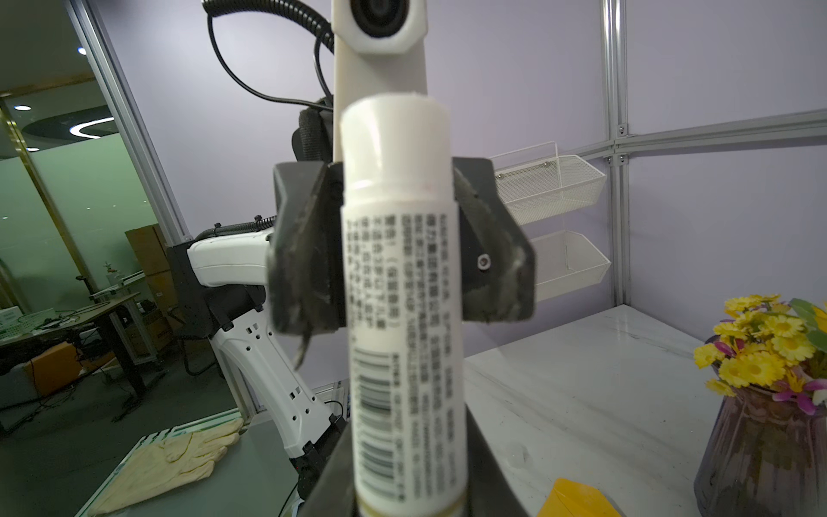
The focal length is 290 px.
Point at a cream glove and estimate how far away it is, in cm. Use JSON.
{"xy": [176, 462], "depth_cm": 62.0}
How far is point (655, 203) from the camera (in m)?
0.669
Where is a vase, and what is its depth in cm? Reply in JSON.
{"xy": [747, 462], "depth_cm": 29.6}
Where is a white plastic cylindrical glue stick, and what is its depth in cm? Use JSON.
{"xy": [400, 210], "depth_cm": 5.4}
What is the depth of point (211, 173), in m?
0.623
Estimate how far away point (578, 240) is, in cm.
69.1
